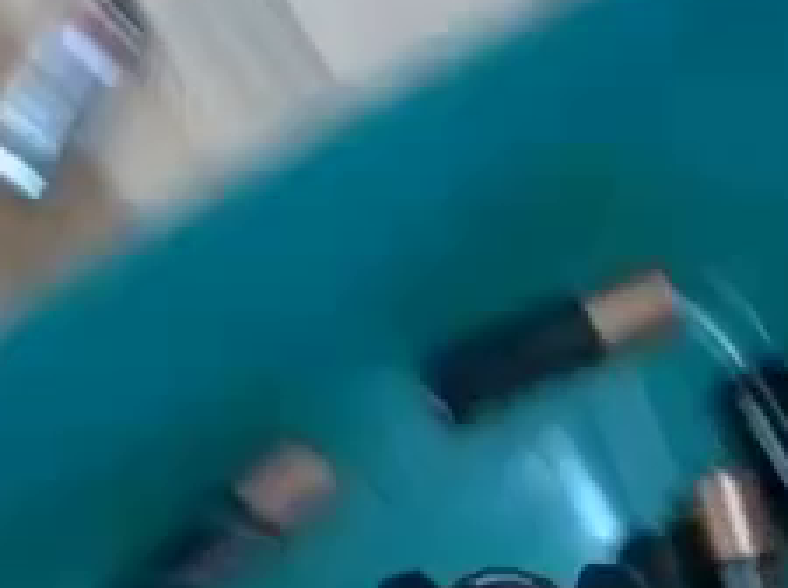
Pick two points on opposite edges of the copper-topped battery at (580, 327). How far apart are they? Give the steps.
True size ≈ 5.0 cm
Endpoints: (431, 393), (672, 288)
Size in pixels = √((672 - 431)² + (393 - 288)²) = 263 px
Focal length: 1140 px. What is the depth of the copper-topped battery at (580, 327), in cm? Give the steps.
Depth = focal length × true size / size in pixels = 1140 × 5.0 / 263 = 21.7 cm
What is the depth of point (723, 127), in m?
0.193
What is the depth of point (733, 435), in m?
0.214
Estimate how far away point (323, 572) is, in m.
0.221
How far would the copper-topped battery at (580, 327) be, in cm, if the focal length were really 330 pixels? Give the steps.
Depth = focal length × true size / size in pixels = 330 × 5.0 / 263 = 6.3 cm
